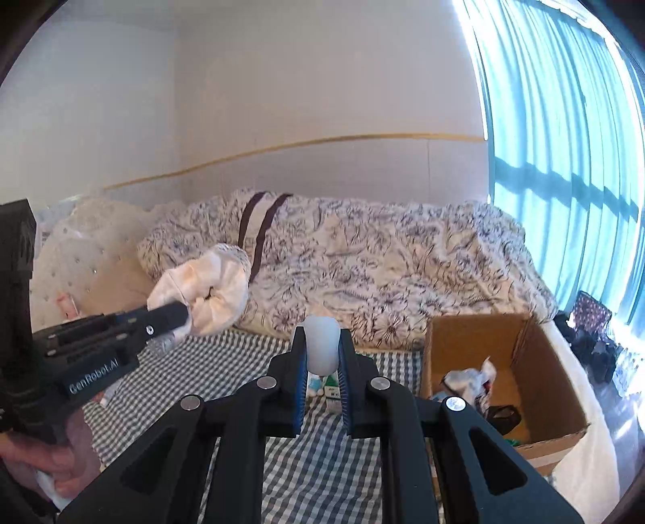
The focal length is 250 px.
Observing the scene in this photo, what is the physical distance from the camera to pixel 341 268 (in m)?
0.770

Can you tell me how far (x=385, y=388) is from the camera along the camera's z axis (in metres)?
0.075

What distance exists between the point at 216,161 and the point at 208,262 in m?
1.630

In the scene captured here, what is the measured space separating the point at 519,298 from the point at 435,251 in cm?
28.4

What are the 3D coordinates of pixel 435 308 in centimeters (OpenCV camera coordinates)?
(27.0, 8.9, 54.9)

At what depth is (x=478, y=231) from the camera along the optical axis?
63.9cm

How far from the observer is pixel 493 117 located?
0.909 m

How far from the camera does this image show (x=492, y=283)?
0.515 m

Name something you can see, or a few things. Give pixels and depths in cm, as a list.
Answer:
- green medicine box [332, 389]: 39.5 cm
- crumpled packet [469, 379]: 27.4 cm
- checked cloth [226, 363]: 57.8 cm

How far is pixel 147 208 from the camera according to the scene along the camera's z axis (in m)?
1.380

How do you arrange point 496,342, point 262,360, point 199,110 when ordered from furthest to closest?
point 199,110
point 262,360
point 496,342

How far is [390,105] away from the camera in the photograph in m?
1.036

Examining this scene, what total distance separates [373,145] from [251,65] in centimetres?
98.3

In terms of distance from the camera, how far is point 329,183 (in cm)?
129.7

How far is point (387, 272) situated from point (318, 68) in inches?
47.71

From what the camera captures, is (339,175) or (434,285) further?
(339,175)

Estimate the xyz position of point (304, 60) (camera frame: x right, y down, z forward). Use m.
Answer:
(-0.099, -1.214, 1.054)

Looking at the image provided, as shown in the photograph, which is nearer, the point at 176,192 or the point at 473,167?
the point at 473,167
